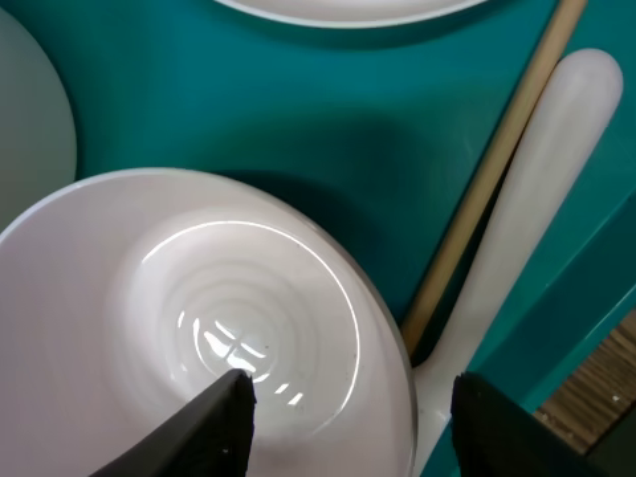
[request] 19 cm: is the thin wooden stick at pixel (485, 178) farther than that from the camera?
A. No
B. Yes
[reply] A
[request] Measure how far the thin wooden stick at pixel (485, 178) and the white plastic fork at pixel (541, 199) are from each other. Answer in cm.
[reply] 1.7 cm
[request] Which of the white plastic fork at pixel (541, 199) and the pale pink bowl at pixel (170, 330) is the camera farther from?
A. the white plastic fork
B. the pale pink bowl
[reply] B
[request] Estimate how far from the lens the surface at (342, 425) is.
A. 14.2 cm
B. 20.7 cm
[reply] A
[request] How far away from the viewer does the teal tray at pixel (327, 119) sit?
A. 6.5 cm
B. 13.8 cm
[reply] B
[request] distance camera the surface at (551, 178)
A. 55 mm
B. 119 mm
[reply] B
